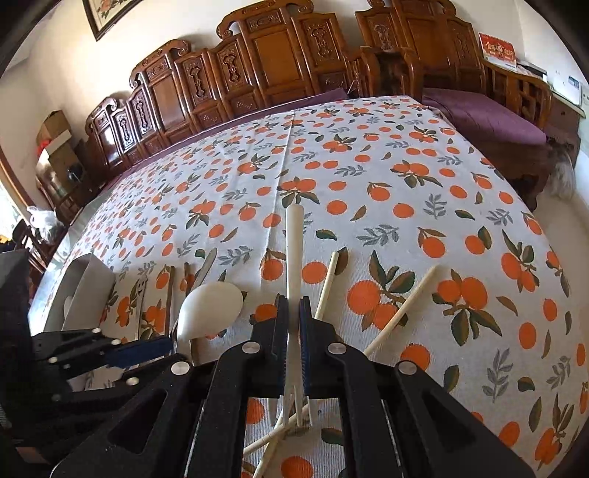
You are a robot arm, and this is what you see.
Q: Does the surface at (285, 254) sit beyond the 3.9 inches mark from the camera?
A: yes
Q: How much distance separates the camera from the surface at (438, 170)?
A: 8.7 inches
Q: How far back from the lens is the surface at (353, 273)?
A: 6.8 inches
Q: The surface at (438, 170) to the surface at (468, 332), how far?
A: 7.7 inches
